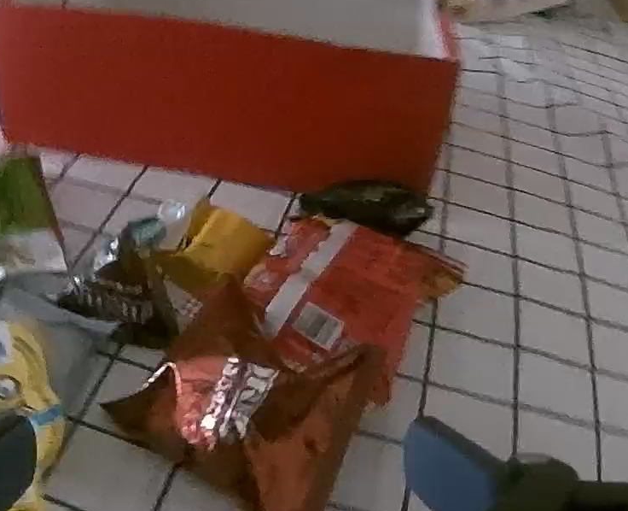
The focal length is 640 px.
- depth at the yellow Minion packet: 0.23 m
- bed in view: no
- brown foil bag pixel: (254, 420)
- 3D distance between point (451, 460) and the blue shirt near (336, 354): no blue shirt visible
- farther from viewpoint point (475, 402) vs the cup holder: not in view
